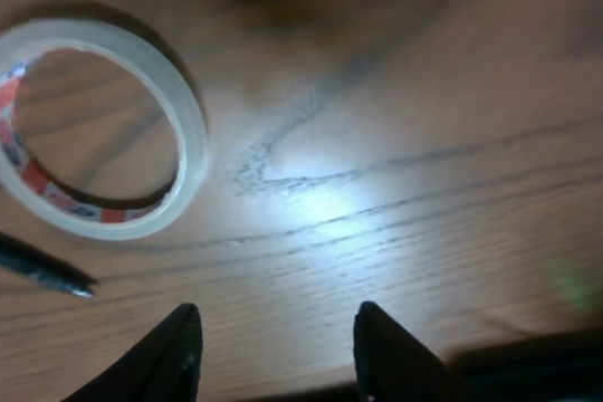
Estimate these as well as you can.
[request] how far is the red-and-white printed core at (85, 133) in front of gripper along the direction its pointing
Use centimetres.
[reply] Approximately 8.3 cm.
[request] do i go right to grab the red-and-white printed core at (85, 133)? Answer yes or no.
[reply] No.
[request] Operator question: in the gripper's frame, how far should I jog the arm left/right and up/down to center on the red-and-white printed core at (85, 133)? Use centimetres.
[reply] 8.4 cm to the left, 3.2 cm up.
